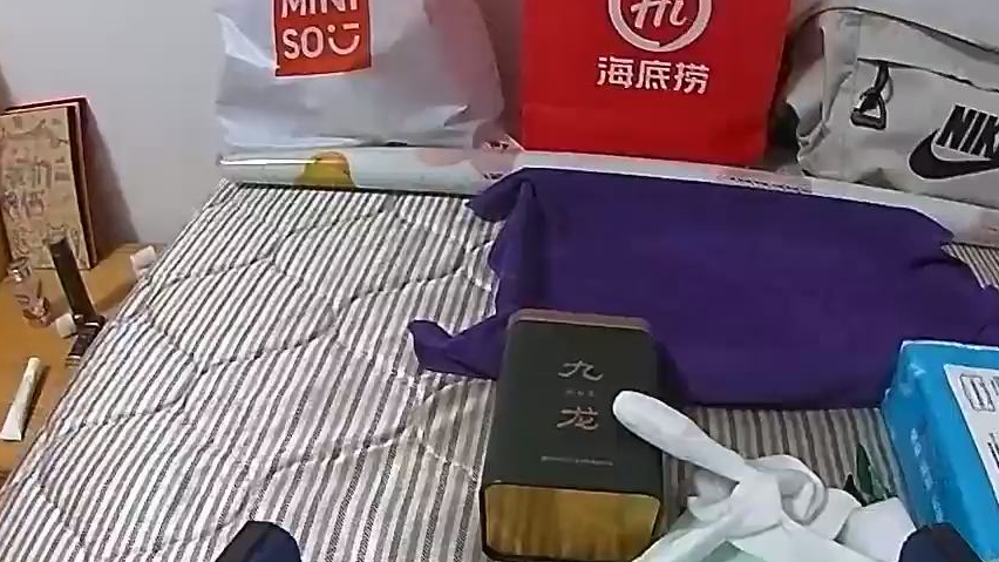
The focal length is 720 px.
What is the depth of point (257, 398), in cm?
40.0
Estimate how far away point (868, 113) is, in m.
0.61
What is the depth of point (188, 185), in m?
0.77
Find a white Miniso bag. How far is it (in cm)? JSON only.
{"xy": [350, 19], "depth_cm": 50.4}
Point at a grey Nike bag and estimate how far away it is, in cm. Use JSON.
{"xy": [903, 103], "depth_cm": 59.6}
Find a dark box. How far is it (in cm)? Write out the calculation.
Position in the image: (570, 485)
Opposite edges: (490, 432), (650, 445)
Size in the image = √((650 − 490)² + (445 − 432)²) = 161 px
Actual size ≈ 7.2 cm
Depth = focal length × actual size / size in the image = 720 × 7.2 / 161 = 32.2 cm
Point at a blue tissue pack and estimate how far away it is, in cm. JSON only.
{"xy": [987, 464], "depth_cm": 32.9}
